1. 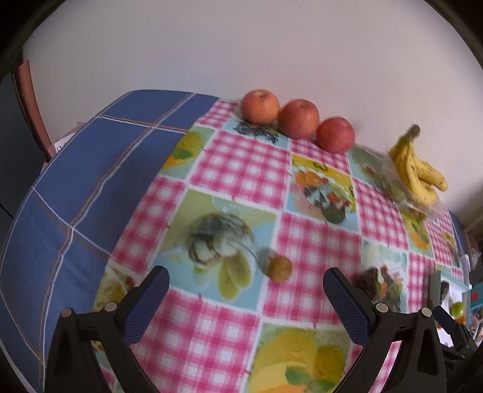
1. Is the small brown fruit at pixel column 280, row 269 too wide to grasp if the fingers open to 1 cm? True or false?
True
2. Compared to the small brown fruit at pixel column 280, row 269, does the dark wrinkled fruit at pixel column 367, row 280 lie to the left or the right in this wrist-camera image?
right
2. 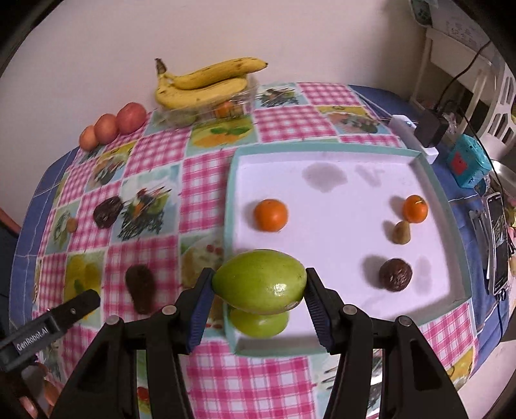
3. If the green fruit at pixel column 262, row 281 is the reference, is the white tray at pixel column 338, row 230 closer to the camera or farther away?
farther
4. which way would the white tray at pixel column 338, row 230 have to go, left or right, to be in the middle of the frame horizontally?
left
